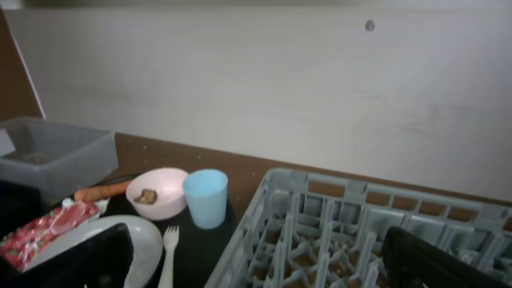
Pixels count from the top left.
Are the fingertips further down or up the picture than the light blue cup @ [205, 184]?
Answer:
down
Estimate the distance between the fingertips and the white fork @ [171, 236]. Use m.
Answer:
0.381 m
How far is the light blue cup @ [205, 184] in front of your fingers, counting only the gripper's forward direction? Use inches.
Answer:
13.1 in
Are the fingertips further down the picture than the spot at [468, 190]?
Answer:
yes
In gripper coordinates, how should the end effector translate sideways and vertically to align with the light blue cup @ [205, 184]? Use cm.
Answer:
9.2 cm to the left; 19.7 cm down
